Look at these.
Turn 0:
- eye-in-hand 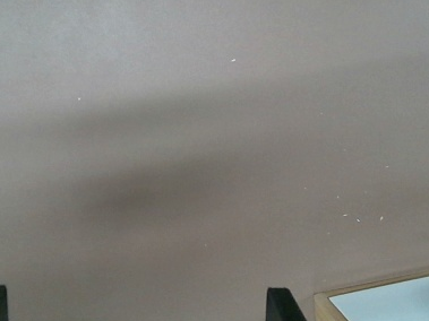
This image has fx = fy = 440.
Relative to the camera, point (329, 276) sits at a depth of 548 mm.
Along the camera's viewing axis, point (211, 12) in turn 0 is 445 mm out.
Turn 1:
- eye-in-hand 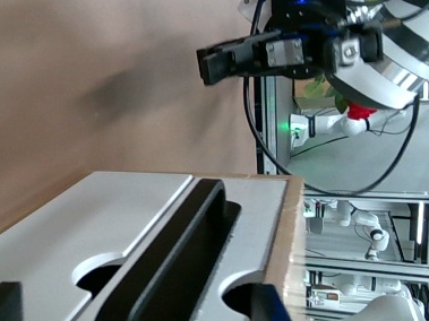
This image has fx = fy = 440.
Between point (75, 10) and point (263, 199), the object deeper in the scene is point (75, 10).
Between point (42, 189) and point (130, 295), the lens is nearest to point (130, 295).
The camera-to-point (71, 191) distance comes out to 380 mm.
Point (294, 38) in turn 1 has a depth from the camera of 411 mm.
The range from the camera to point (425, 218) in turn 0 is 559 mm.
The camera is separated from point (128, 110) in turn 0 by 450 mm.
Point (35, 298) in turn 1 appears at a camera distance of 230 mm.
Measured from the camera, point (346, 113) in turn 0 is 504 mm away.
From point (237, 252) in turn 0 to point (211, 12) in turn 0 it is 268 mm.
